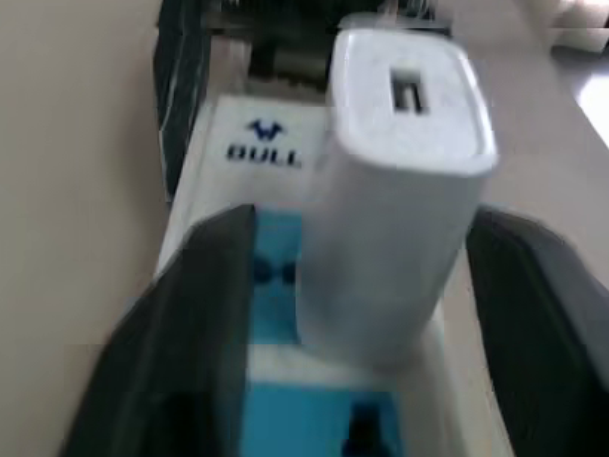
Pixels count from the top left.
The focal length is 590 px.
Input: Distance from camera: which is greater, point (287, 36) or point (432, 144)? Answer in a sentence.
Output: Between point (287, 36) and point (432, 144), the one lying at greater depth is point (287, 36).
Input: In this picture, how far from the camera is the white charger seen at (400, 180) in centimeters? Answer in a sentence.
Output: The distance from the camera to the white charger seen at (400, 180) is 7.9 cm.
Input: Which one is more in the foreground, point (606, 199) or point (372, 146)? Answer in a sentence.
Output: Weighing point (606, 199) against point (372, 146) for camera distance, the nearer is point (372, 146).
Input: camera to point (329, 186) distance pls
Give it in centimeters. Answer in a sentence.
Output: Point (329, 186) is at a depth of 8.6 cm.
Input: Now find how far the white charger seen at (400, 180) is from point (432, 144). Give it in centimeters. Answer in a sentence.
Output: The 3D distance between point (432, 144) and the white charger seen at (400, 180) comes to 0.7 cm.
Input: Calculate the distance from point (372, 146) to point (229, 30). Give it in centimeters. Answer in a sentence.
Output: distance from point (372, 146) to point (229, 30) is roughly 11.8 cm
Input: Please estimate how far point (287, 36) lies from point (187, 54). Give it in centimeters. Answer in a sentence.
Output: distance from point (287, 36) to point (187, 54) is roughly 4.2 cm
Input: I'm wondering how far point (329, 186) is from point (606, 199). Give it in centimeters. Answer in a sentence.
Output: Measured in 3D, the distance from point (606, 199) to point (329, 186) is 13.6 cm.
